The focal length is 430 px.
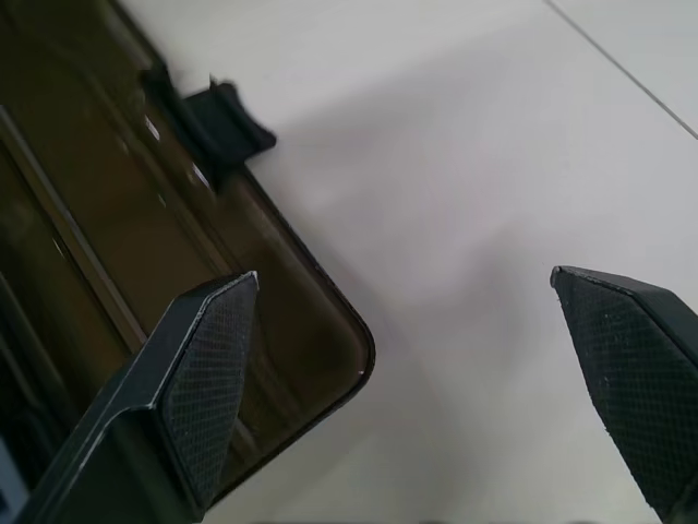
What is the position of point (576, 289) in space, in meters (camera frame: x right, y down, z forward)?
(0.050, 0.006, 0.092)

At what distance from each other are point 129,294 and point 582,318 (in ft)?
0.381

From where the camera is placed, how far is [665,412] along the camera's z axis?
6.5cm

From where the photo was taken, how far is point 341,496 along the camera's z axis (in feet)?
0.335

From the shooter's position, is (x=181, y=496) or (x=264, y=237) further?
(x=264, y=237)

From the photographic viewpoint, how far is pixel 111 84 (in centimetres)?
14.5

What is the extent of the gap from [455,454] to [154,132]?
13.4cm

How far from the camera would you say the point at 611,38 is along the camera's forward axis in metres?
0.183

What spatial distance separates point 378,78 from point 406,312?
90mm

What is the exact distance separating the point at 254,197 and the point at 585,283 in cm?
9.5

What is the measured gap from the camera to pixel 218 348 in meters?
0.076

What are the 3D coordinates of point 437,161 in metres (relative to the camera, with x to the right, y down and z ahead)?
(0.032, -0.035, 0.149)

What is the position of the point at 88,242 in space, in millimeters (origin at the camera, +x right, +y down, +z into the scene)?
(-76, -6, 126)

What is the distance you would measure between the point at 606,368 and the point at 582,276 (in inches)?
0.77

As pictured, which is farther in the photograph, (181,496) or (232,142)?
(232,142)

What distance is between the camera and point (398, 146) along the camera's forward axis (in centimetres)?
14.9

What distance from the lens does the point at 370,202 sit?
140 mm

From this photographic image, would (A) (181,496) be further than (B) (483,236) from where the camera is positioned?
No

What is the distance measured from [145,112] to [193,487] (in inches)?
4.85

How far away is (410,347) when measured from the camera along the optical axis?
0.398 ft

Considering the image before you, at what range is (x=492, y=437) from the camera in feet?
0.372
